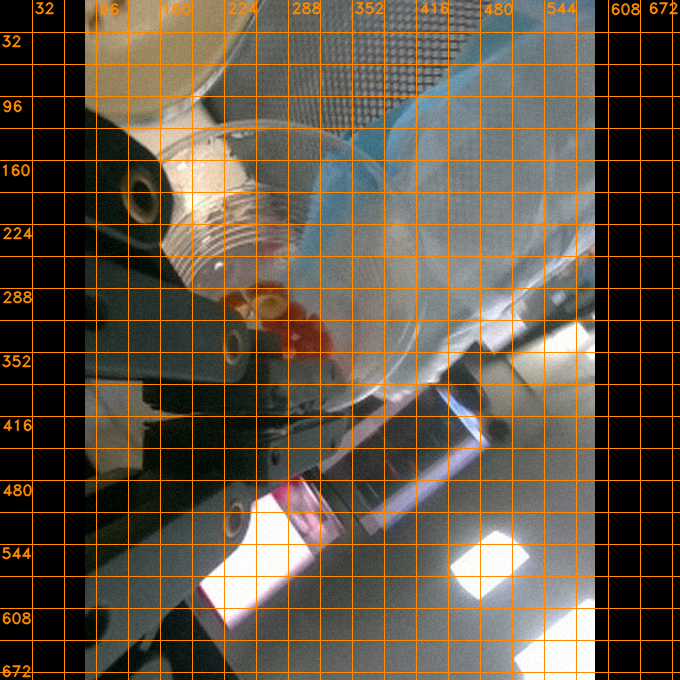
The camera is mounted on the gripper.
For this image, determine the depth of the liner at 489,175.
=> 162 mm.
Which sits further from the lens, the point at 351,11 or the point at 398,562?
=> The point at 398,562.
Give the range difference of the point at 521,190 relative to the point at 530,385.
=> -2235 mm.
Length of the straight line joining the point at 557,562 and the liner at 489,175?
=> 2397 mm.
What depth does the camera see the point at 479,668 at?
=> 1944 mm.
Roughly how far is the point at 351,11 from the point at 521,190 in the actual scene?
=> 115 mm.
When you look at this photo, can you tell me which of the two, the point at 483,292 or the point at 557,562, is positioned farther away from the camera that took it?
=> The point at 557,562.
